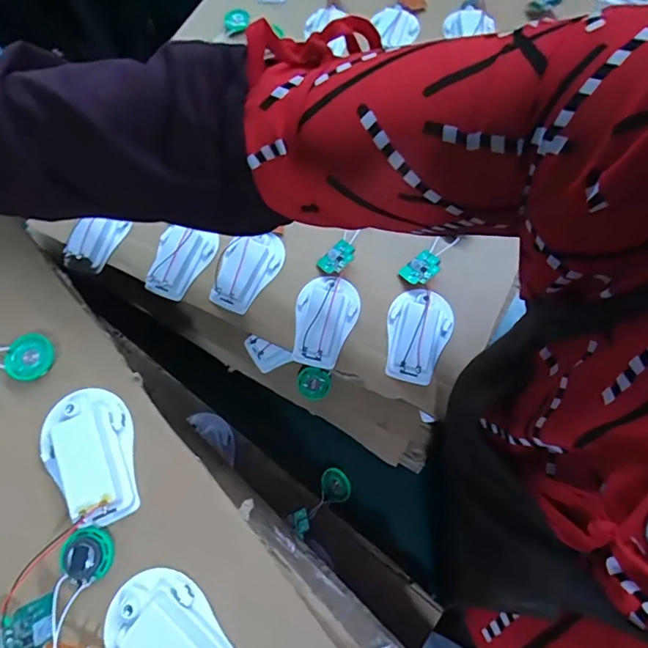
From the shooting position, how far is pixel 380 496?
411 mm

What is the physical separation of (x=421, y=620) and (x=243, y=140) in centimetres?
34.1

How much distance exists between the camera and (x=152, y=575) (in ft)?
0.880

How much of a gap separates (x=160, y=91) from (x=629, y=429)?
260mm

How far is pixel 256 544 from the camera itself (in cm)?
27.3

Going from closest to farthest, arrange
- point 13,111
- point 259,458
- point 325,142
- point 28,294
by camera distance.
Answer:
point 325,142 → point 13,111 → point 28,294 → point 259,458

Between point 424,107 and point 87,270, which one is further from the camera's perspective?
point 87,270

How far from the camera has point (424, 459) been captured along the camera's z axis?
1.356 feet

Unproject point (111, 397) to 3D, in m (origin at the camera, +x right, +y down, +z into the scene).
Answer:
(-0.131, 0.046, 0.301)

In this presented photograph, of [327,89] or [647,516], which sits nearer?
[647,516]

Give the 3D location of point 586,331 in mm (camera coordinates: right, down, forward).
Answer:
(126, 4, 234)

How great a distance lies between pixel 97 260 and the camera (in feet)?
1.441

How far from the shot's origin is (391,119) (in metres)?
0.213

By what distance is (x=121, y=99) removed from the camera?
24.6 centimetres

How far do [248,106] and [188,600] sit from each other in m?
0.259

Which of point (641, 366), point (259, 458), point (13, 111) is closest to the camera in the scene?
point (641, 366)

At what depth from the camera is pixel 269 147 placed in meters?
0.241

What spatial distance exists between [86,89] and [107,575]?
10.30 inches

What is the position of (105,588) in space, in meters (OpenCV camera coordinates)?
(-0.120, 0.146, 0.268)

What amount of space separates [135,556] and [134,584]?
0.014 m

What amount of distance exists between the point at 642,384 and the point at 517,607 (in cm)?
12.7

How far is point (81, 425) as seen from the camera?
284mm

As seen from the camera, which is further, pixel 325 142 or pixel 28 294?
pixel 28 294
